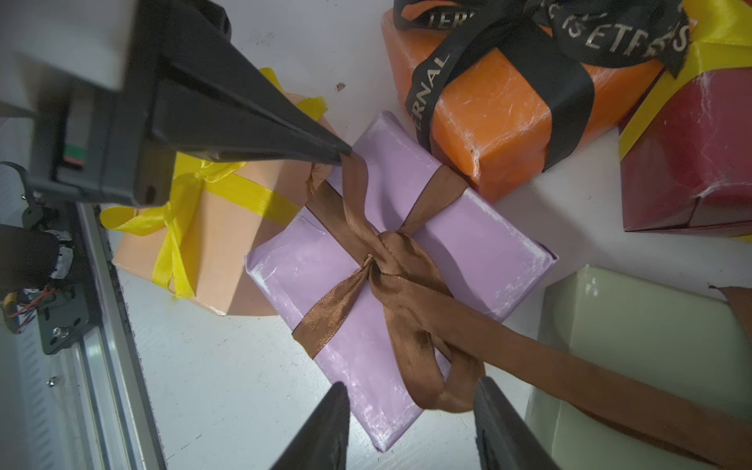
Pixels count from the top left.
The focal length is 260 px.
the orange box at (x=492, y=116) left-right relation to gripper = right
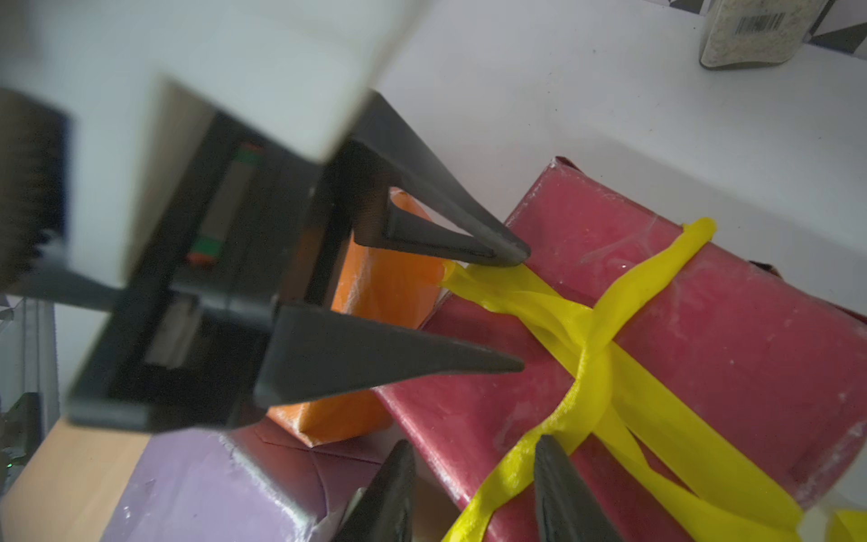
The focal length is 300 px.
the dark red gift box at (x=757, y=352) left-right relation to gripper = right
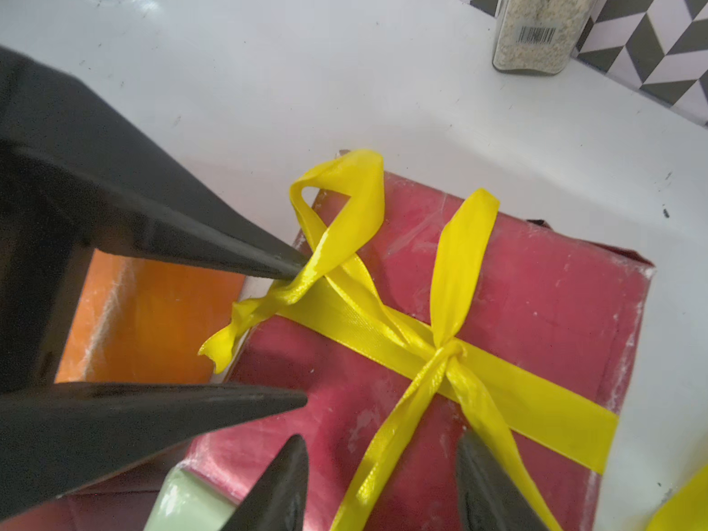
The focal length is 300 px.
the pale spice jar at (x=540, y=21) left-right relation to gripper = right
